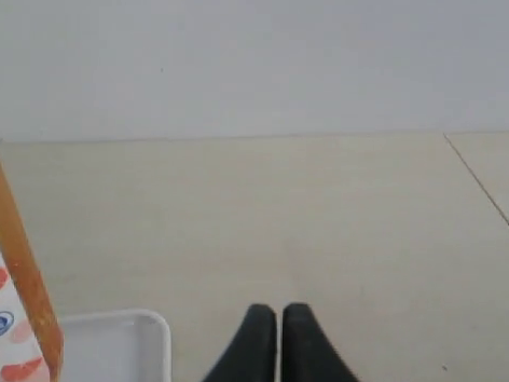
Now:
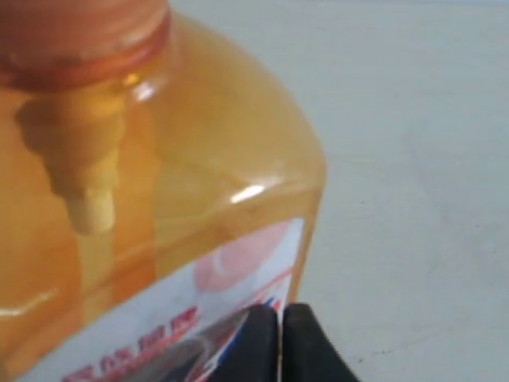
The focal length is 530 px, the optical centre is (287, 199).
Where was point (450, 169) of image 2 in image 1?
[313, 266]
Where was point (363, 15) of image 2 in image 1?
[264, 145]
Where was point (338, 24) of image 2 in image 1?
[243, 153]
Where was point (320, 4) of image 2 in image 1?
[231, 138]
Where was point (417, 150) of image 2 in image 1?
[291, 252]
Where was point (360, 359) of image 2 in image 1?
out of view
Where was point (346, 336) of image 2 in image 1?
out of view
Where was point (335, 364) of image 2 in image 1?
on the gripper
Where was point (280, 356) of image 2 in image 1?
on the gripper
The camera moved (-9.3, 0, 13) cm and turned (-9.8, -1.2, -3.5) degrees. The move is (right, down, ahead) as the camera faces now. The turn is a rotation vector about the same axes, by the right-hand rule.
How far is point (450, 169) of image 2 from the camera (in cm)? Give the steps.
Same point in image 1: (313, 266)
Lens distortion: small
Without the rotation = (313, 266) rotated by (9.8, 1.2, 3.5) degrees = (323, 177)
Disparity in x = 323 − 450 = -127 px
Pixels from centre = 323 − 287 = 36 px
Depth = (focal length × move right − pixels from centre × move ahead) / disparity = (530 × (-9.3) − 36 × 13) / (-127) = (-4929 − 468) / (-127) = -5397 / (-127) = 42.5 cm
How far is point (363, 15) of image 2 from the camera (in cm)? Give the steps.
Same point in image 1: (264, 145)
Lens distortion: small
Without the rotation = (264, 145) rotated by (9.8, 1.2, 3.5) degrees = (281, 50)
Disparity in x = 281 − 363 = -82 px
Pixels from centre = 281 − 287 = -6 px
Depth = (focal length × move right − pixels from centre × move ahead) / disparity = (530 × (-9.3) − (-6) × 13) / (-82) = (-4929 − (-78)) / (-82) = -4851 / (-82) = 59.2 cm
